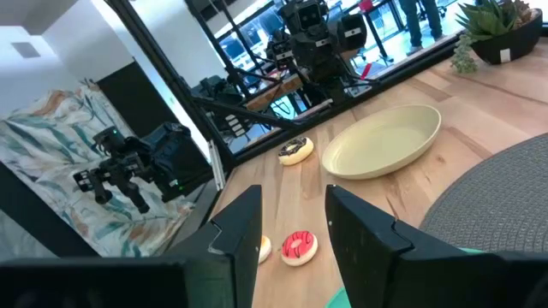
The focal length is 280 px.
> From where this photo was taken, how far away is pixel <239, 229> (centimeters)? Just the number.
7.0
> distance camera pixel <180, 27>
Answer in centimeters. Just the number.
240.6
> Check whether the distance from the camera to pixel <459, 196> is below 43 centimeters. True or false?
true
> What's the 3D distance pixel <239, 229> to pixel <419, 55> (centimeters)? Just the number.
77.6
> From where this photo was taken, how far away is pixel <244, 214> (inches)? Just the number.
3.1
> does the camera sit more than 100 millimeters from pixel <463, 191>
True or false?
true
